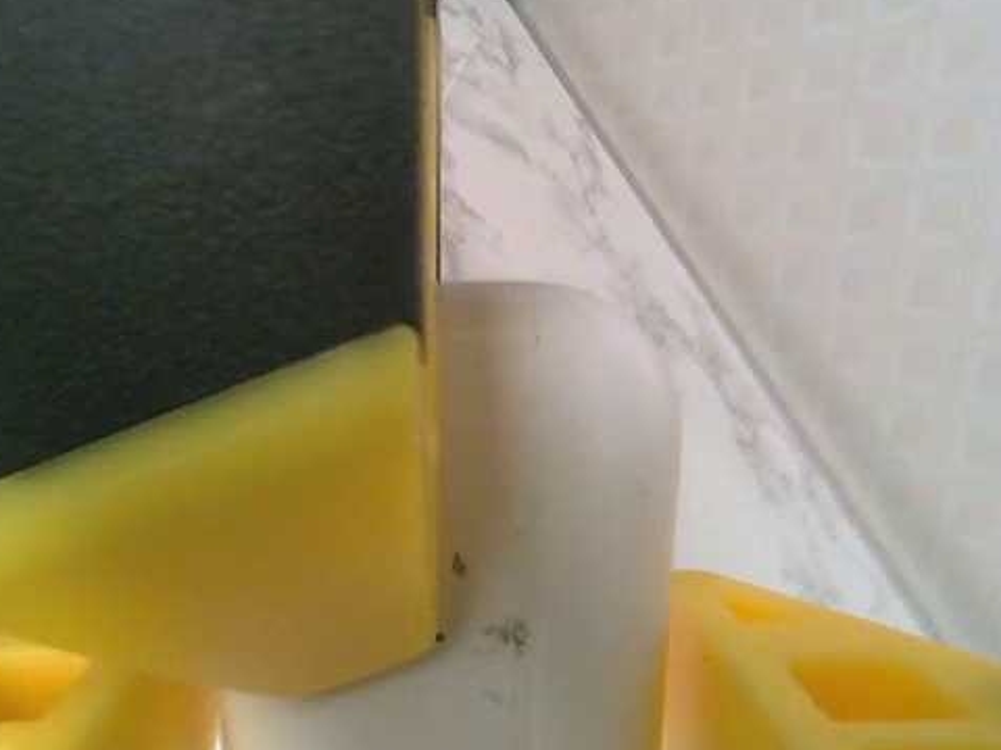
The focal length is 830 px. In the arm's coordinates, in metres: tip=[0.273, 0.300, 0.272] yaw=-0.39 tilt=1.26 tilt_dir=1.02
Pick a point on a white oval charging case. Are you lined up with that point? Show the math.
White oval charging case: at (541, 682)
Going straight down, the gripper lands at: (439, 604)
Offset right in the picture: about 0.001 m
Offset up in the picture: about -0.014 m
Picture right, in the arm's axes = (cos(yaw), sin(yaw)) = (cos(-0.39), sin(-0.39)) = (0.925, -0.380)
Picture up, in the arm's axes = (-sin(yaw), cos(yaw)) = (0.380, 0.925)
Move = offset right * picture right + offset up * picture up = 0.001 * (0.925, -0.380) + (-0.014) * (0.380, 0.925) = (-0.004, -0.013) m
Target = tip + move = (0.273, 0.300) + (-0.004, -0.013) = (0.269, 0.287) m
Length of the move = sqrt((-0.004)^2 + (-0.013)^2) = 0.014 m
Lined up (within 0.02 m)? 0.014 < 0.02, so yes
